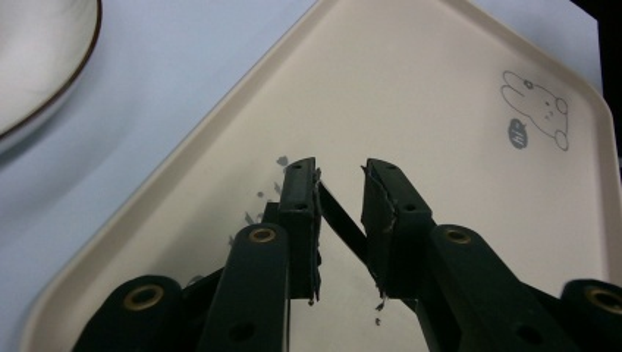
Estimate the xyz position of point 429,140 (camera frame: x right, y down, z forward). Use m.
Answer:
(0.079, -0.024, 0.212)

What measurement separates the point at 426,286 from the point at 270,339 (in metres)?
0.045

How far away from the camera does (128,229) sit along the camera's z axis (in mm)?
125

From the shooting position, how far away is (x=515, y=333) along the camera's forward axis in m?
0.048

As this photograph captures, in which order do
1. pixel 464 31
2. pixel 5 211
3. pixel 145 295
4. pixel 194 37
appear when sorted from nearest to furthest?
pixel 145 295, pixel 5 211, pixel 194 37, pixel 464 31

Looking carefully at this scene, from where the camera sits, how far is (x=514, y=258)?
19.1 centimetres

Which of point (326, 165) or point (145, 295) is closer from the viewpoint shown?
point (145, 295)

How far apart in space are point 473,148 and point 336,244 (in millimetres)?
132

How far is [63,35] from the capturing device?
0.141 m

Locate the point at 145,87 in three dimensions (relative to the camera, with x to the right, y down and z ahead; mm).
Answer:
(-85, -46, 163)

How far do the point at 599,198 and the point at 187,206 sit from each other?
29.7 cm

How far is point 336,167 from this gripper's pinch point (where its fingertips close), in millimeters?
65

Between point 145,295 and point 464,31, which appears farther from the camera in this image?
point 464,31

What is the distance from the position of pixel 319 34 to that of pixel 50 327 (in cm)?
21.1

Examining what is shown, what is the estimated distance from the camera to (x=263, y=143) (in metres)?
0.168

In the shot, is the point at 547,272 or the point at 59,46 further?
the point at 547,272

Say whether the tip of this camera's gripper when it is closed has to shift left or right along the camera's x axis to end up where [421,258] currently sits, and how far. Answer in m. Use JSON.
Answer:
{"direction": "right", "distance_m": 0.018}

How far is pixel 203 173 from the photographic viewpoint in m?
0.150

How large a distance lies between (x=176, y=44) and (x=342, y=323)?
0.173 metres

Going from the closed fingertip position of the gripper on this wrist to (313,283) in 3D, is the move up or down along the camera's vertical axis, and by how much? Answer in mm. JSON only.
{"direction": "down", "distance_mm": 21}

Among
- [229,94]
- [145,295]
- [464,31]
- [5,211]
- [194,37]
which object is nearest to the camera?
[145,295]

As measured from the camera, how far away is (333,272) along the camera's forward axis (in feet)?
0.494

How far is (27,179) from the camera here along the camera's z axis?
12.8cm

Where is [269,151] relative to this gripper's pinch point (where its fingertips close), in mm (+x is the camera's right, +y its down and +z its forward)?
(-31, -20, 54)

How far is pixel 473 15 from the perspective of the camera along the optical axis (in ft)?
0.975

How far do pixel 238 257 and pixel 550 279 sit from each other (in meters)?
0.211

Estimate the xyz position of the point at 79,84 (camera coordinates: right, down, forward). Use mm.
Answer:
(-112, -45, 153)
